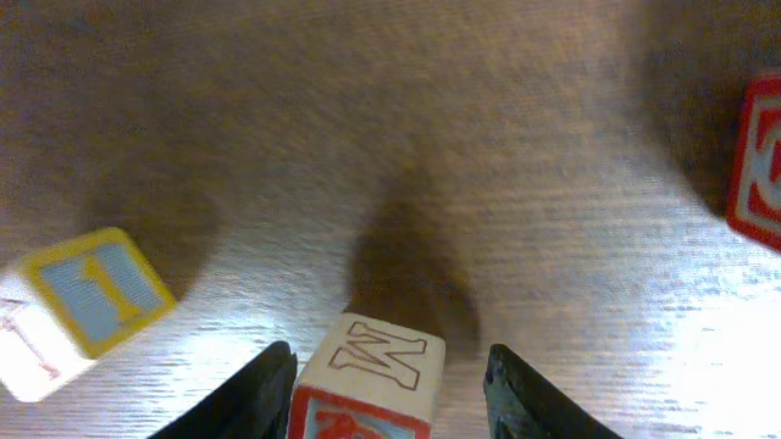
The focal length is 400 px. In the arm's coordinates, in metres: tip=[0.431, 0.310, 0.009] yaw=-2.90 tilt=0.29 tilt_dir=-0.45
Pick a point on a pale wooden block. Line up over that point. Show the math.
Pale wooden block: pixel (370, 379)
Where the gripper would land: (386, 363)
Error right in the image ≈ 0.000 m
Error up in the image ≈ 0.004 m
Image right, in the arm's axes = (cos(yaw), sin(yaw)) = (cos(-2.90), sin(-2.90)) = (-0.971, -0.239)
Image up, in the arm's axes = (-sin(yaw), cos(yaw)) = (0.239, -0.971)
Move = error right × image right + error up × image up = 0.000 × (-0.971, -0.239) + 0.004 × (0.239, -0.971) = (0.001, -0.004) m
Goal = tip + move = (0.431, 0.310) + (0.001, -0.004) = (0.432, 0.306) m
Distance to move = √(0.001² + (-0.004)²) = 0.004 m
Lined up before moving (within 0.02 m)? 0.004 < 0.02, so yes
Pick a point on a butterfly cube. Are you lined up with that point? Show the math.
Butterfly cube: pixel (86, 293)
Where the gripper would land: (386, 363)
Error right in the image ≈ -0.078 m
Error up in the image ≈ 0.014 m
Image right, in the arm's axes = (cos(yaw), sin(yaw)) = (cos(-2.90), sin(-2.90)) = (-0.971, -0.239)
Image up, in the arm's axes = (-sin(yaw), cos(yaw)) = (0.239, -0.971)
Move = error right × image right + error up × image up = -0.078 × (-0.971, -0.239) + 0.014 × (0.239, -0.971) = (0.079, 0.005) m
Goal = tip + move = (0.431, 0.310) + (0.079, 0.005) = (0.510, 0.315) m
Distance to move = √(0.079² + 0.005²) = 0.079 m
Lined up (within 0.02 m)? 0.079 ≥ 0.02, so no
